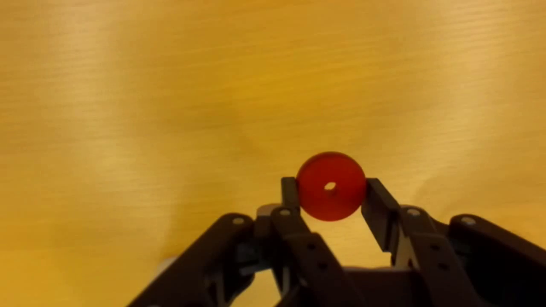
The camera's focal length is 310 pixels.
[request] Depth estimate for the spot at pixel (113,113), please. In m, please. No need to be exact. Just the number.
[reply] 0.26
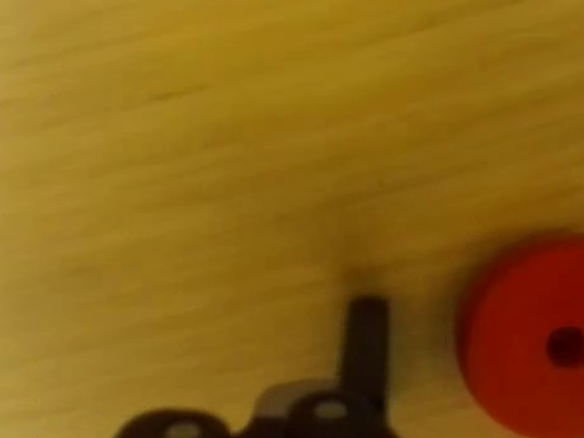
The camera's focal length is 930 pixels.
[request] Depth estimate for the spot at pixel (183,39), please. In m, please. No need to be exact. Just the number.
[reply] 0.16
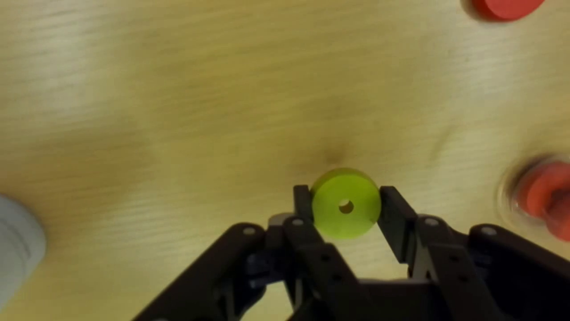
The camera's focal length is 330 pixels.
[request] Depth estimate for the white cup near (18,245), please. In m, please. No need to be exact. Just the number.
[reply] 0.18
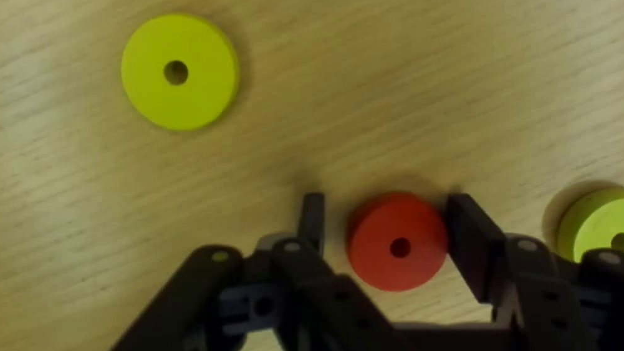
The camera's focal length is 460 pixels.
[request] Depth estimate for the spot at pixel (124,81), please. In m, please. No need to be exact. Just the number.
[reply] 0.14
